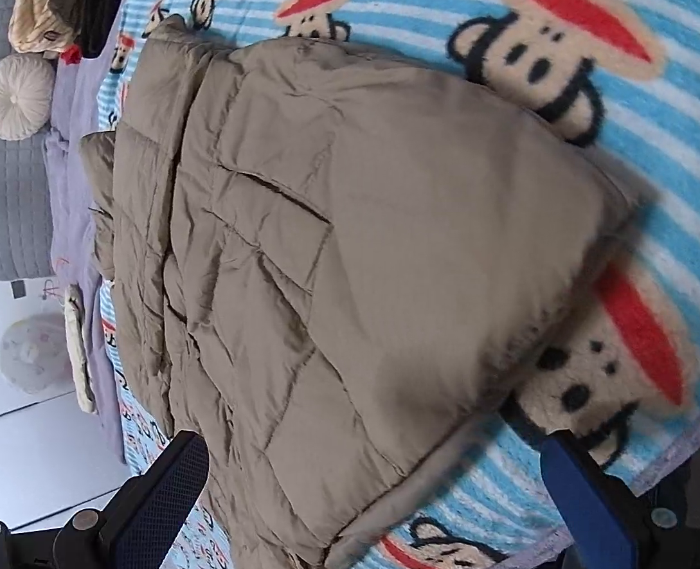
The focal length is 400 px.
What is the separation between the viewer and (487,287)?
110 millimetres

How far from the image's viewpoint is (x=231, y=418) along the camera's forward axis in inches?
11.96

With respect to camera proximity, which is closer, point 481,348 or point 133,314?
point 481,348

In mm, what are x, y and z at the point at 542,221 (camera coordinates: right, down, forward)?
(52, -18, 99)

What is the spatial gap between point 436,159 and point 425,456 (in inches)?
3.98

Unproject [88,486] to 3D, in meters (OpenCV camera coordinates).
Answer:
(-1.434, 1.027, 1.587)

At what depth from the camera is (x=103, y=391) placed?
1027 millimetres

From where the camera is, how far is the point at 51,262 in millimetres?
1592

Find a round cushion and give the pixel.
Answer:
(15, 99)

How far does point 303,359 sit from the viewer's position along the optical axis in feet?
0.605

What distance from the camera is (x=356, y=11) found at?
0.642ft

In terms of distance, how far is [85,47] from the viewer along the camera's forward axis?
581 mm

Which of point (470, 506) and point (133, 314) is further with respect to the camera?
point (133, 314)

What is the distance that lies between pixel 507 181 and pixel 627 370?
7.4 centimetres

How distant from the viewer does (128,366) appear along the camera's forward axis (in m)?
0.542

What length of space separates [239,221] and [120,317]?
0.382 m

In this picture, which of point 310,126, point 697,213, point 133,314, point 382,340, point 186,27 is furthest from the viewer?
point 133,314

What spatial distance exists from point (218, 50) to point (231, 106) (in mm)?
83
